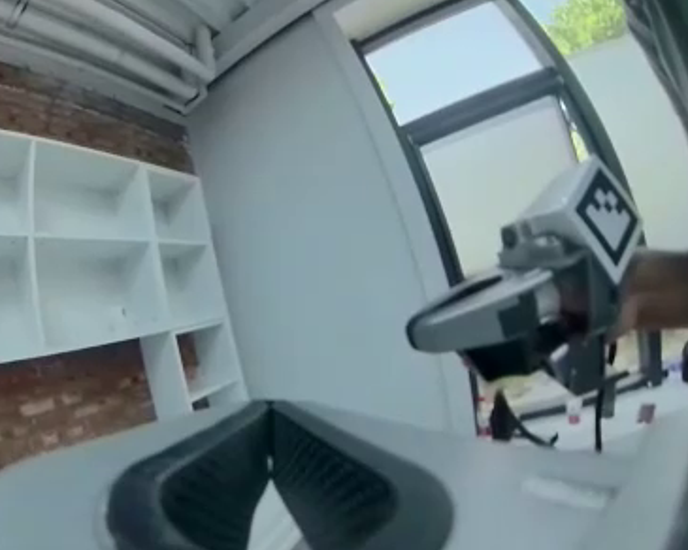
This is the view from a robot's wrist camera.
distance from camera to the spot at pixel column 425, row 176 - 141 cm
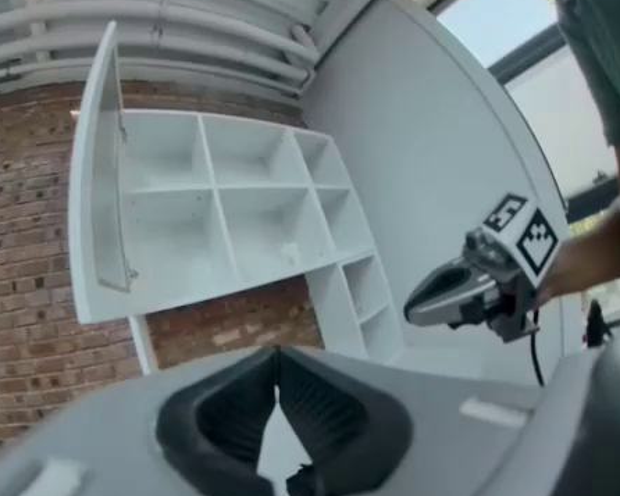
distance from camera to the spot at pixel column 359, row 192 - 135 cm
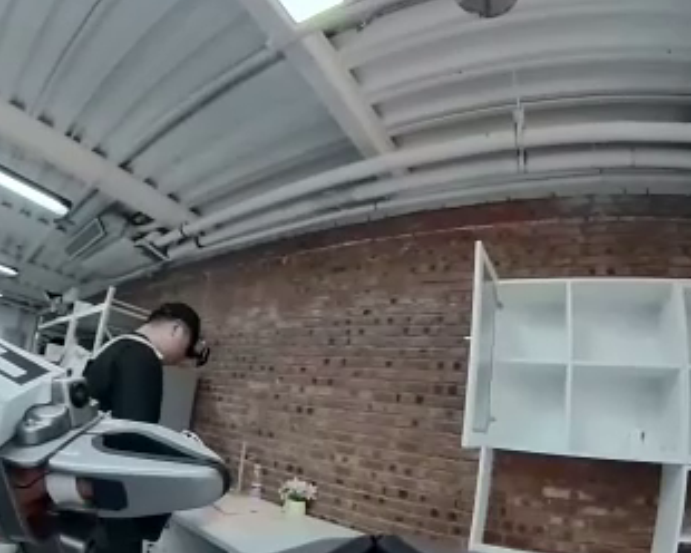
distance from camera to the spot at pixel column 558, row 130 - 126 cm
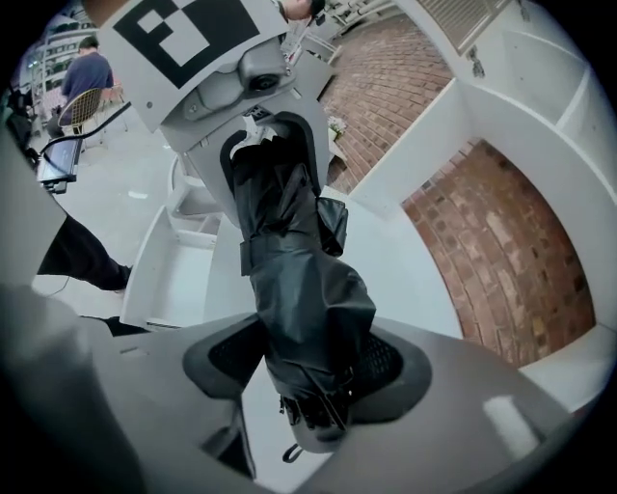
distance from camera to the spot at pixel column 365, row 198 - 49 cm
